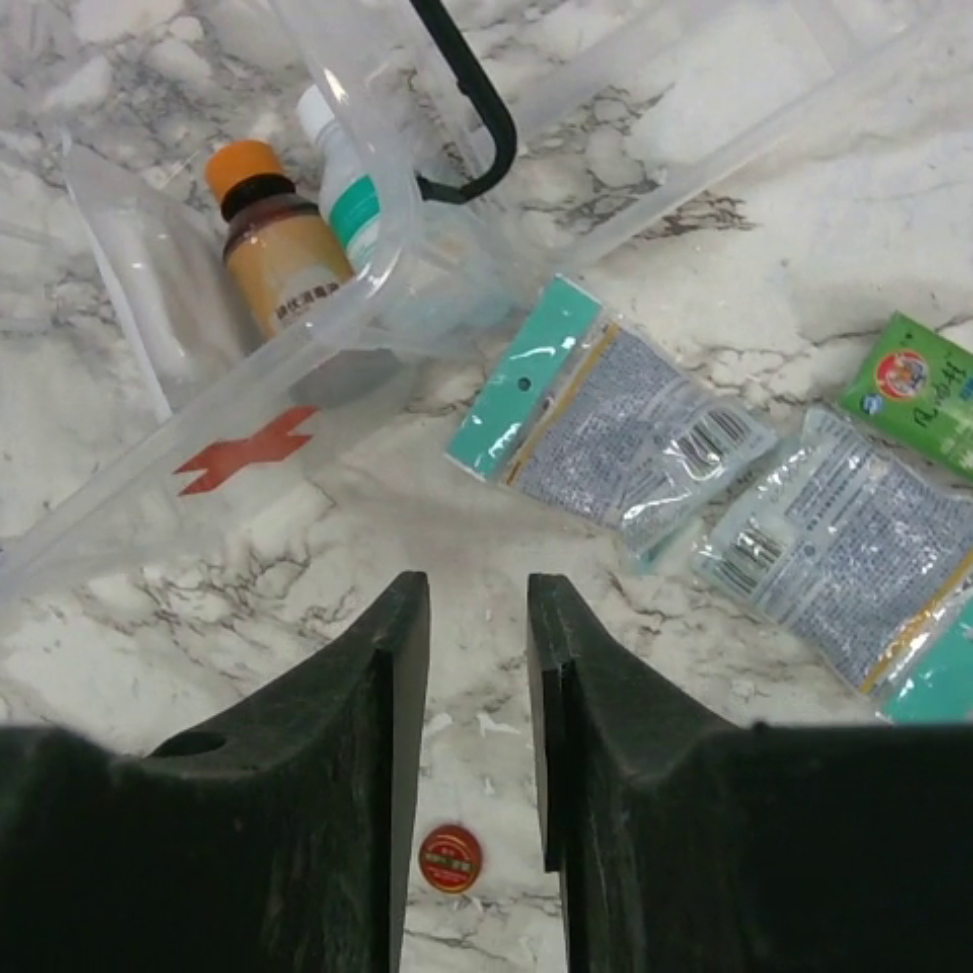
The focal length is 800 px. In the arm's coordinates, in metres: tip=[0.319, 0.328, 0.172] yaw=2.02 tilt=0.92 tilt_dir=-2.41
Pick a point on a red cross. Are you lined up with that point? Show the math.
Red cross: at (274, 444)
Spot straight below the gripper: (632, 534)
Error right in the picture ≈ -0.116 m
Error up in the picture ≈ 0.033 m
Picture right, in the arm's axes = (cos(yaw), sin(yaw)) = (cos(2.02), sin(2.02)) = (-0.434, 0.901)
Picture up, in the arm's axes = (-sin(yaw), cos(yaw)) = (-0.901, -0.434)
Move = error right × picture right + error up × picture up = -0.116 × (-0.434, 0.901) + 0.033 × (-0.901, -0.434) = (0.021, -0.119) m
Goal = tip + move = (0.319, 0.328) + (0.021, -0.119) = (0.340, 0.209) m
Distance to move = √(0.021² + (-0.119)²) = 0.121 m
Lined up (within 0.02 m)? 0.121 ≥ 0.02, so no
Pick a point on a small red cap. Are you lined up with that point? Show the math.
Small red cap: at (451, 860)
Spot straight below the gripper: (632, 534)
Error right in the picture ≈ -0.074 m
Error up in the picture ≈ -0.133 m
Picture right, in the arm's axes = (cos(yaw), sin(yaw)) = (cos(2.02), sin(2.02)) = (-0.434, 0.901)
Picture up, in the arm's axes = (-sin(yaw), cos(yaw)) = (-0.901, -0.434)
Move = error right × picture right + error up × picture up = -0.074 × (-0.434, 0.901) + (-0.133) × (-0.901, -0.434) = (0.152, -0.009) m
Goal = tip + move = (0.319, 0.328) + (0.152, -0.009) = (0.471, 0.319) m
Distance to move = √(0.152² + (-0.009)²) = 0.152 m
Lined up (within 0.02 m)? 0.152 ≥ 0.02, so no
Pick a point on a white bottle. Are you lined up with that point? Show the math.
White bottle: at (351, 203)
Spot straight below the gripper: (632, 534)
Error right in the picture ≈ -0.086 m
Error up in the picture ≈ 0.115 m
Picture right, in the arm's axes = (cos(yaw), sin(yaw)) = (cos(2.02), sin(2.02)) = (-0.434, 0.901)
Picture up, in the arm's axes = (-sin(yaw), cos(yaw)) = (-0.901, -0.434)
Move = error right × picture right + error up × picture up = -0.086 × (-0.434, 0.901) + 0.115 × (-0.901, -0.434) = (-0.066, -0.127) m
Goal = tip + move = (0.319, 0.328) + (-0.066, -0.127) = (0.253, 0.201) m
Distance to move = √((-0.066)² + (-0.127)²) = 0.143 m
Lined up (within 0.02 m)? 0.143 ≥ 0.02, so no
